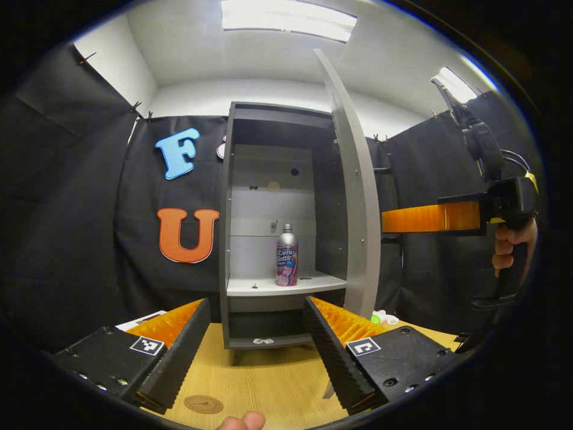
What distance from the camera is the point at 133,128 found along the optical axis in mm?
776

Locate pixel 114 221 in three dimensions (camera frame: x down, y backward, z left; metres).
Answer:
(0.039, -0.663, 0.847)

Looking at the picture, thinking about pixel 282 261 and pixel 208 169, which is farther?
pixel 208 169

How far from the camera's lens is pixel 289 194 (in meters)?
0.788

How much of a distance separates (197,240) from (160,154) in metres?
0.613

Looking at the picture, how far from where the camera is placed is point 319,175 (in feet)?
2.487

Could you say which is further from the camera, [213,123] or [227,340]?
[213,123]

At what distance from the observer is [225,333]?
39.4 centimetres

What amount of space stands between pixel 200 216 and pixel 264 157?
434 mm

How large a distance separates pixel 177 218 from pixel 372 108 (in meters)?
2.214

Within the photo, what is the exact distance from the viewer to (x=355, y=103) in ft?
5.340

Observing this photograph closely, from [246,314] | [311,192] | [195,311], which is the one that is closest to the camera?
[195,311]

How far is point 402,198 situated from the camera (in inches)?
45.82

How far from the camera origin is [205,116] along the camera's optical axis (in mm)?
997

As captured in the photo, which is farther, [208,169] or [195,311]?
[208,169]

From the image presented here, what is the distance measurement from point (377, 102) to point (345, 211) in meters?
2.112

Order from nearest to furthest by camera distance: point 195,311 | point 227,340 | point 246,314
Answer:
point 195,311
point 227,340
point 246,314

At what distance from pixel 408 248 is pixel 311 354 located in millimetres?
1020

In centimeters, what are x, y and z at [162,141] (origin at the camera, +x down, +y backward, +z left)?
(-50.3, -87.3, 71.7)

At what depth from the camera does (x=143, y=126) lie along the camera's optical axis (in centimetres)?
82.3

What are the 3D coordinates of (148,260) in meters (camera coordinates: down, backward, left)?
(0.250, -0.719, 0.650)

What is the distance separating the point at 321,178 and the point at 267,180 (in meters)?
0.223

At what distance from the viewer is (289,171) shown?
808 millimetres
